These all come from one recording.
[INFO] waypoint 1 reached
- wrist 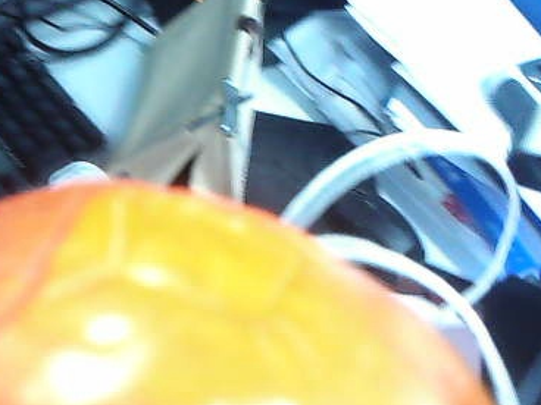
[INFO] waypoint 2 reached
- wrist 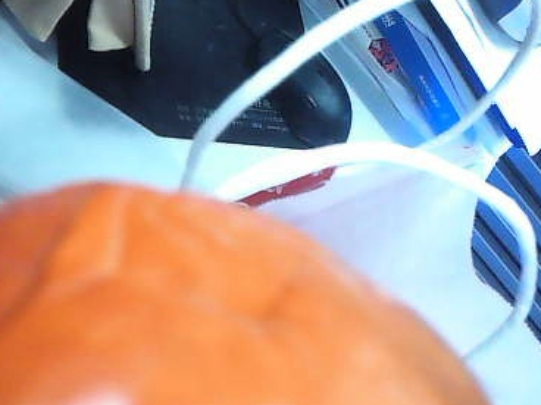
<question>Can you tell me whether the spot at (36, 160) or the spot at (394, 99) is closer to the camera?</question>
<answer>The spot at (36, 160)</answer>
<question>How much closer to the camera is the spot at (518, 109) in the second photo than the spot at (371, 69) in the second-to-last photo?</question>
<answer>14.1 cm</answer>
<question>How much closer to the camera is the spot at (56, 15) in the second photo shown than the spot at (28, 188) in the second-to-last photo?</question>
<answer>7.7 cm</answer>
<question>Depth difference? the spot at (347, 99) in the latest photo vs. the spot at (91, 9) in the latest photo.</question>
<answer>Approx. 17.4 cm</answer>
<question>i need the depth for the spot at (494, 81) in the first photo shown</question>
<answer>Approx. 72.3 cm</answer>
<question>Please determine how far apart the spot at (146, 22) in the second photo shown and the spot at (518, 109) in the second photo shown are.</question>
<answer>Approx. 35.7 cm</answer>
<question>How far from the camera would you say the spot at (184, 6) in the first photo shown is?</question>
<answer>Approx. 69.7 cm</answer>
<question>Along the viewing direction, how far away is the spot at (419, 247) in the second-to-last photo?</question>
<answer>Approx. 68.3 cm</answer>
